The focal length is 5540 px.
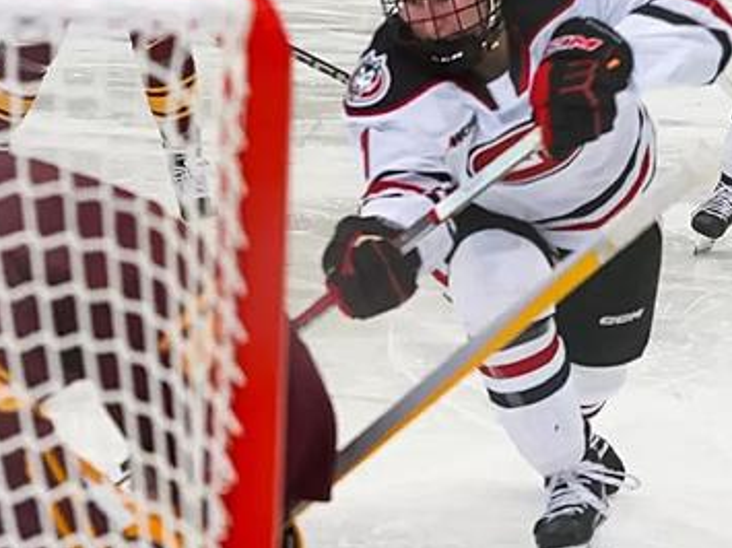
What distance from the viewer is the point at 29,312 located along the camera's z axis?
3.98 m

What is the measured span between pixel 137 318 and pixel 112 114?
22.9 feet

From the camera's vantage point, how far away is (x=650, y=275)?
7.24 m

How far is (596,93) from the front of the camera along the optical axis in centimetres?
623

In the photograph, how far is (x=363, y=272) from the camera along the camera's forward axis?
6021 millimetres

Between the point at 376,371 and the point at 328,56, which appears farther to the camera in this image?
the point at 328,56

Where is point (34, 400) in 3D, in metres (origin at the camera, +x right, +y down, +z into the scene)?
(-0.24, 0.09, 4.00)

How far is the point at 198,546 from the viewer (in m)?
3.70

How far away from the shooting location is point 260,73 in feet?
11.4

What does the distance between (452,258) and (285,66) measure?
3.36 m

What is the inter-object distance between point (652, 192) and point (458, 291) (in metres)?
2.04

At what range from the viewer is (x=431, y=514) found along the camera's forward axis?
24.7 ft

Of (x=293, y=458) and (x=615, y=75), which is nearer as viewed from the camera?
(x=293, y=458)

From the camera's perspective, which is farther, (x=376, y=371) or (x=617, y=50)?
(x=376, y=371)

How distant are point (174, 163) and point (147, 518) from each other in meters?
5.30

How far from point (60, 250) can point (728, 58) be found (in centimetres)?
293

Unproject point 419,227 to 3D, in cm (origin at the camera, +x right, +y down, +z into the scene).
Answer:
(6, -5, 634)

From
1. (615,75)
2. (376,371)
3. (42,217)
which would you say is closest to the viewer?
(42,217)

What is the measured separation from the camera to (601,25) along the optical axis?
645 centimetres

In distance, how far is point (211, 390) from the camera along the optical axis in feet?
12.0

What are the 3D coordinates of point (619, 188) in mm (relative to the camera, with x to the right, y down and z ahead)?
(321, -108, 7011)

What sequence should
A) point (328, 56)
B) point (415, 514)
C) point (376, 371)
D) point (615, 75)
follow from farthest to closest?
point (328, 56), point (376, 371), point (415, 514), point (615, 75)

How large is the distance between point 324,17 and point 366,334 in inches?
313
